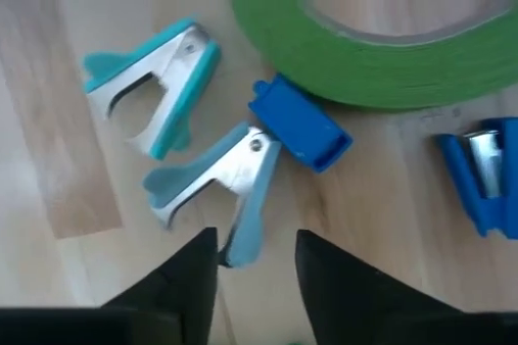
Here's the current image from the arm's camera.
1. To get to the blue block at pixel (299, 125), must the small blue stapler move right or left in the picture?
(1) right
(2) left
2
2. In the robot's view, is the blue block at pixel (299, 125) wider than 4 cm?
(1) No
(2) Yes
1
